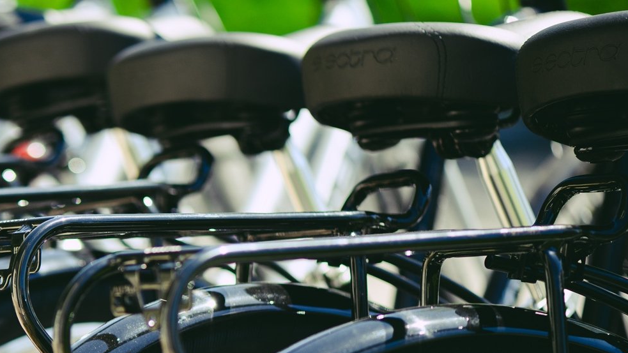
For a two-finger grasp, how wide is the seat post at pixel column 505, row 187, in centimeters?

3.1 cm

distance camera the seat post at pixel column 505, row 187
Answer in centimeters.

195.1 cm

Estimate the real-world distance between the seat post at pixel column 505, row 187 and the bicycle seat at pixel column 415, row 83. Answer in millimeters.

212 mm

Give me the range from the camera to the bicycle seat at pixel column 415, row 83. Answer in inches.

70.7 in

